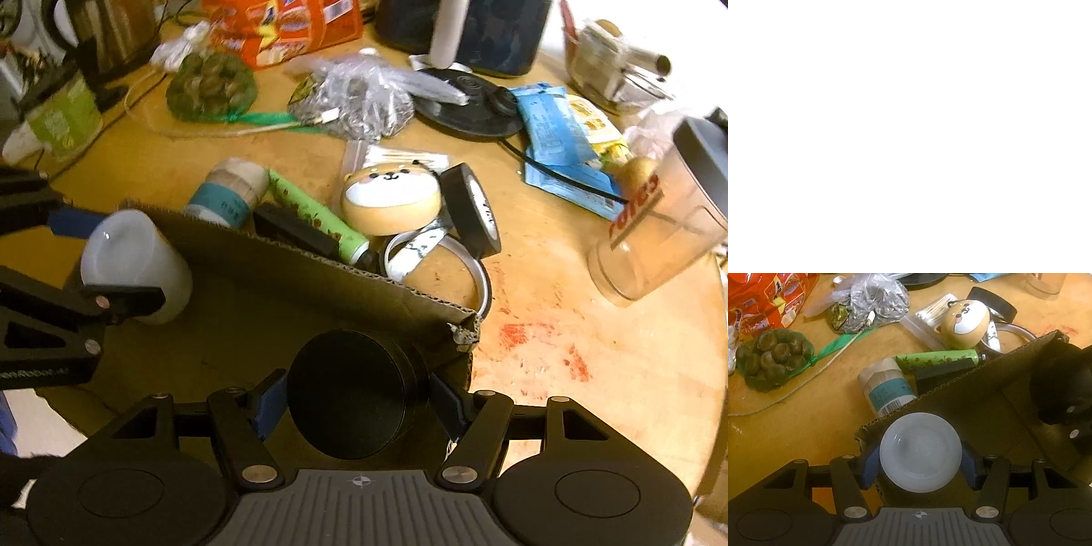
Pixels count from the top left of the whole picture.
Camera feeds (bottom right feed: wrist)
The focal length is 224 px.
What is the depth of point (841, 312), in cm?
32.0
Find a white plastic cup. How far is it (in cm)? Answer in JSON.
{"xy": [920, 452], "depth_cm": 13.6}
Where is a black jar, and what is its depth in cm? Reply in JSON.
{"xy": [1061, 390], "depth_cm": 16.7}
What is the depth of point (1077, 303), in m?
0.335
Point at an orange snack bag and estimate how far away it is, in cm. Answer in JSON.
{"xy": [755, 277], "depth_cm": 23.2}
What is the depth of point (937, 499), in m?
0.196
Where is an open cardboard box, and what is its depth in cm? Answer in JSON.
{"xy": [968, 390], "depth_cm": 20.6}
